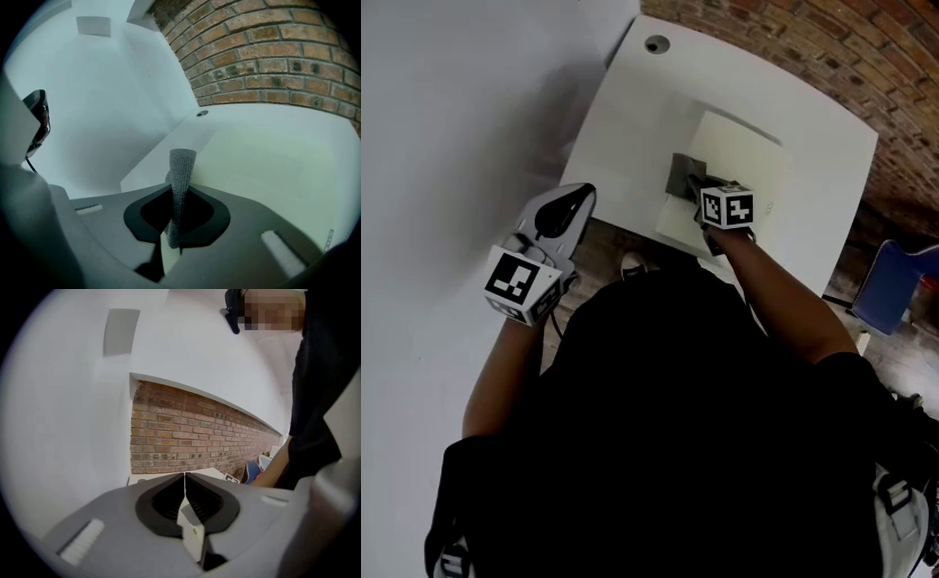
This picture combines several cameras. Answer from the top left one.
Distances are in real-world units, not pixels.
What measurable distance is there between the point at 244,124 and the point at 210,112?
0.197 meters

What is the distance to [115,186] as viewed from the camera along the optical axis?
407 millimetres

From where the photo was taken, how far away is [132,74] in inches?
11.84

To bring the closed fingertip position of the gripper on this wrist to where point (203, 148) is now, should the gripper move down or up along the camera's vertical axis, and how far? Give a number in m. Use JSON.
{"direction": "up", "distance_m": 0.033}

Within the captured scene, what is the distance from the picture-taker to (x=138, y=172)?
0.310m

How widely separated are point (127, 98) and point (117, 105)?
58mm

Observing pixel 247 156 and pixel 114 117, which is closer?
pixel 247 156

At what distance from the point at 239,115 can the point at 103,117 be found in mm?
603

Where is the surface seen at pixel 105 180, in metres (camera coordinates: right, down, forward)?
(-0.451, 0.236, 0.384)

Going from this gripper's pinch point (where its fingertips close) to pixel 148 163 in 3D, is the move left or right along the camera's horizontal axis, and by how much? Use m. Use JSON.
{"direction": "left", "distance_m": 0.123}

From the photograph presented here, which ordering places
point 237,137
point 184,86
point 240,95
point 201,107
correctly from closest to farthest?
1. point 237,137
2. point 240,95
3. point 184,86
4. point 201,107

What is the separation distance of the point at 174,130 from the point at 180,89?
9.27 inches

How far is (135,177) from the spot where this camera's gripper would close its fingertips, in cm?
27.0

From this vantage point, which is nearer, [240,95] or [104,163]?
[240,95]

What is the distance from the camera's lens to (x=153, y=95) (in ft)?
1.238

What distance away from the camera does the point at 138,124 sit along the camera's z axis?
1.317 feet

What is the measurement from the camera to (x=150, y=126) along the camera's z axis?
42.8 cm

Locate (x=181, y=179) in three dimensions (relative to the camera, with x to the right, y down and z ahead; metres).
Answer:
(0.001, 0.039, 0.083)

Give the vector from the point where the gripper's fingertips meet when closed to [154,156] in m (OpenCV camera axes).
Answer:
(-0.105, 0.007, 0.239)

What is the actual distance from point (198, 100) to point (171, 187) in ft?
1.738

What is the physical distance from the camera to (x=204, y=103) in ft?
1.580

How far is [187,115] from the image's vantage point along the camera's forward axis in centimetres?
50.7

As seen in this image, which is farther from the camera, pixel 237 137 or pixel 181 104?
pixel 181 104

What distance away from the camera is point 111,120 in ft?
1.107

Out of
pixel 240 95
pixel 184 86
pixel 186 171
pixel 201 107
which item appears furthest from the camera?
pixel 201 107

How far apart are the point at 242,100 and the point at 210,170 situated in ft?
1.177

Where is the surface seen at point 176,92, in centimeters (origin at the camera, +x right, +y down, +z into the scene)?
(-2.5, -27.1, 43.1)
